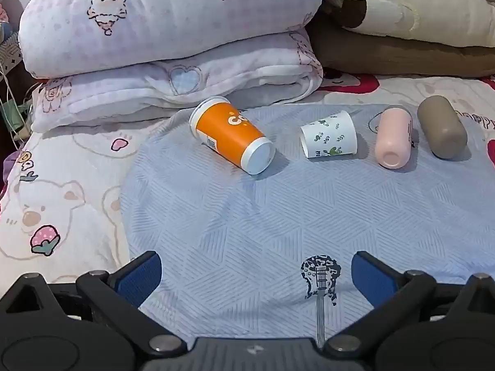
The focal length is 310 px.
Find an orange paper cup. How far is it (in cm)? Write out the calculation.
Pixel: (218, 125)
Endpoints: (217, 152), (247, 120)
Size in the image = √((247 − 217)² + (152 − 120)²) = 44 px
True size ≈ 6.9 cm
Depth = focal length × true size / size in the image = 310 × 6.9 / 44 = 48.6 cm
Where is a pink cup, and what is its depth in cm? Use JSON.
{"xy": [393, 132], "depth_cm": 44.8}
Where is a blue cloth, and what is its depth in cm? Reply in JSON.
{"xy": [241, 243], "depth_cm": 40.0}
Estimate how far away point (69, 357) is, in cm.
4.8
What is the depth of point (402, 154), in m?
0.43
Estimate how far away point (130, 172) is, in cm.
50.5
